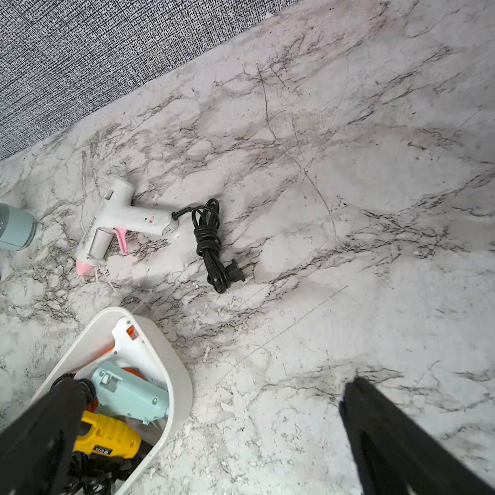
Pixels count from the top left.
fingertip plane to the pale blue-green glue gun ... 6 inches
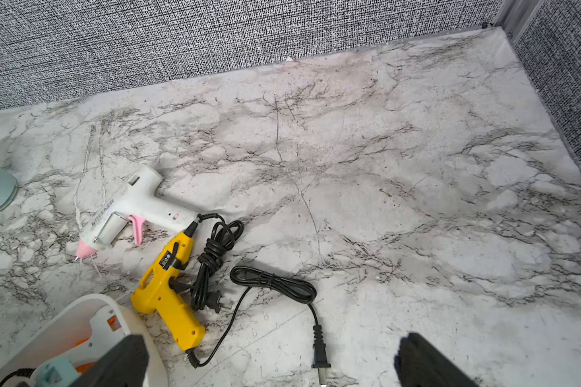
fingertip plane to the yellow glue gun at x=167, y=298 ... 8 inches
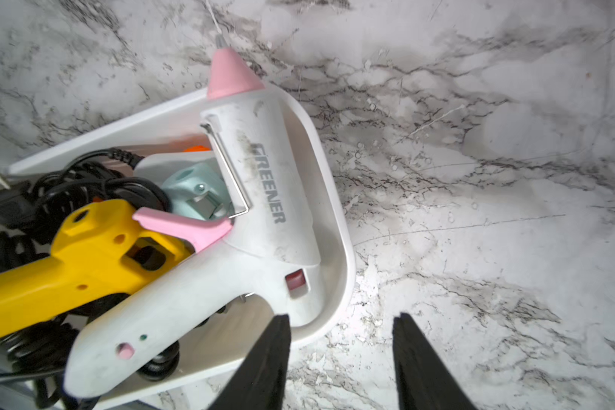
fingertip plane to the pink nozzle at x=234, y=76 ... 3 inches
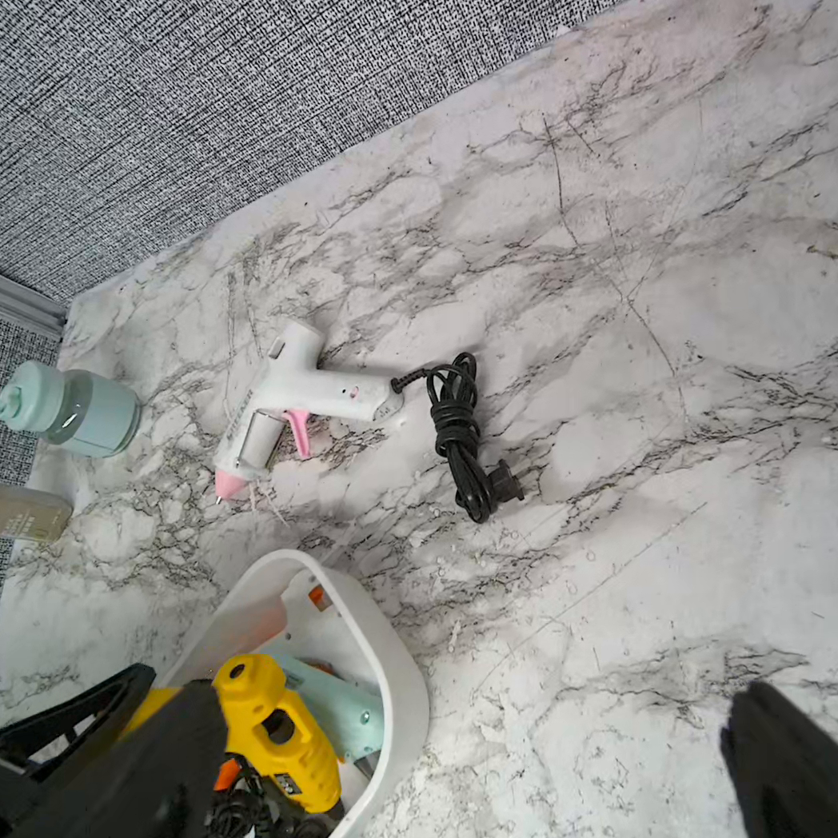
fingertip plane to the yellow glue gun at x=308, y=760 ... 5 inches
